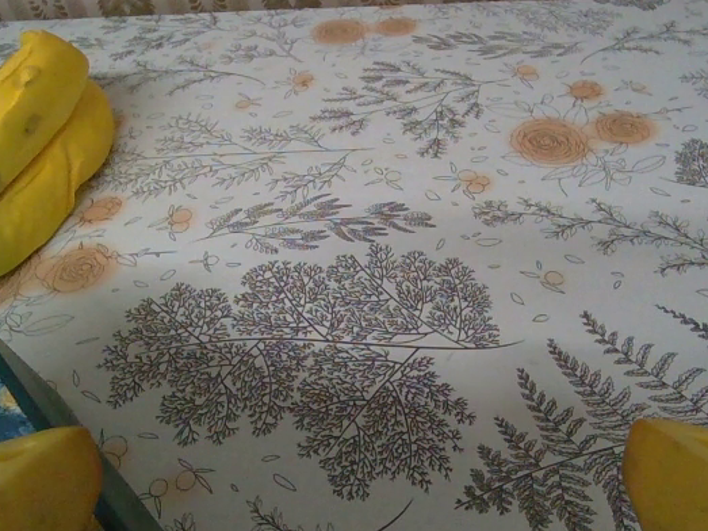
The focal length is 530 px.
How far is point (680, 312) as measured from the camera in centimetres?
20.3

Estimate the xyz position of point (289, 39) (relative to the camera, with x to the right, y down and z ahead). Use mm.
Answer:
(-47, -161, 372)

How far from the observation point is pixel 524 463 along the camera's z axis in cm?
17.2

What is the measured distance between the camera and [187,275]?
236 millimetres

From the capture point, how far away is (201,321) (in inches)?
8.61

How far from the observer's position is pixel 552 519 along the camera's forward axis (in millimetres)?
161

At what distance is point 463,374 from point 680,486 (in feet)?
0.377

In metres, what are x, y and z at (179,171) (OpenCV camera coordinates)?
(-0.095, -0.051, 0.285)

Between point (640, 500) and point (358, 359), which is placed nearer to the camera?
point (640, 500)

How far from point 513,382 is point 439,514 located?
5.3 centimetres

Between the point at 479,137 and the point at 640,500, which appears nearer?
the point at 640,500

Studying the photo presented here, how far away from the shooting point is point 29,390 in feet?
0.390

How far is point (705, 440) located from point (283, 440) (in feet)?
0.439

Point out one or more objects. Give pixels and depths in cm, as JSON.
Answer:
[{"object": "banana", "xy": [12, 148], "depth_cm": 22.9}]

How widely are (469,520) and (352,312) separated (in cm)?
8.7

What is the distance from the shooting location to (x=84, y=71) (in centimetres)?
27.2

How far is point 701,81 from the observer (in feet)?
0.986

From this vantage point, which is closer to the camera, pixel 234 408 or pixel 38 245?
pixel 234 408
